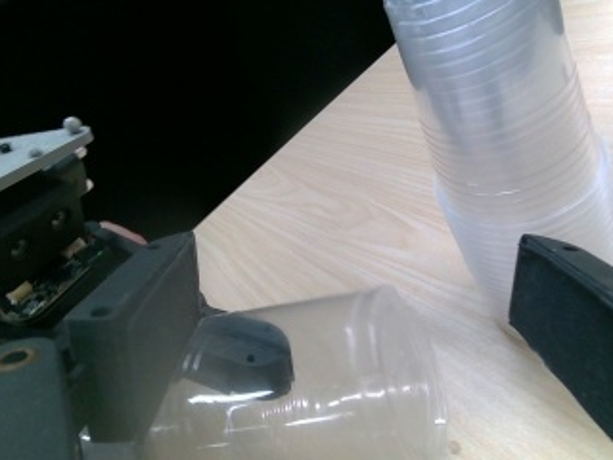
Which is farther away in this picture, the point at [575, 439] or the point at [428, 169]? Answer in a sentence.
Answer: The point at [428, 169] is more distant.
Which is farther away in this picture, the point at [531, 376] or the point at [77, 179]? Answer in a sentence.
Answer: The point at [531, 376] is more distant.
Which is farther away in this picture, the point at [6, 163] or the point at [152, 347]? Answer in a sentence.
Answer: The point at [6, 163] is more distant.
camera to the point at [499, 351] distance pls
Answer in a sentence.
Answer: It's about 22 centimeters away.
Estimate how far the point at [499, 351] lies from the point at [6, 163] in the physical scene. Answer in a sentence.
Answer: I get 24 centimeters.
